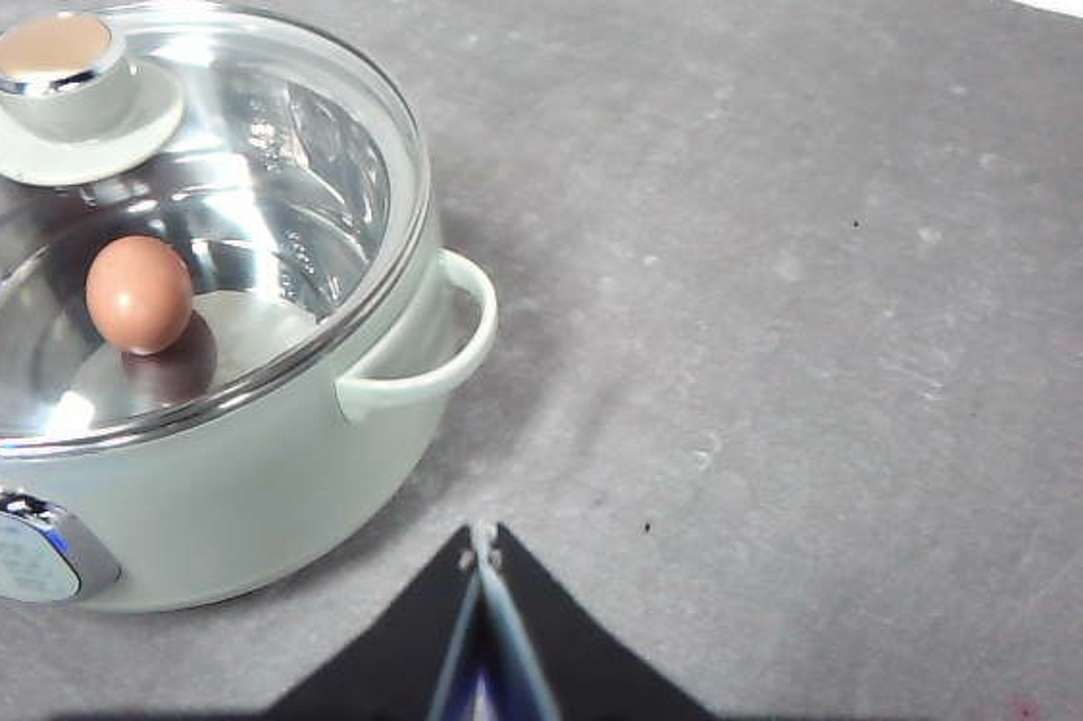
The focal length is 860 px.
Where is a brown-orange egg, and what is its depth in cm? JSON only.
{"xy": [137, 293], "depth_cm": 35.9}
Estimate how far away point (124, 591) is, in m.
0.319
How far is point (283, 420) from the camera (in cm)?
28.5
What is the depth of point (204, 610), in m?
0.369
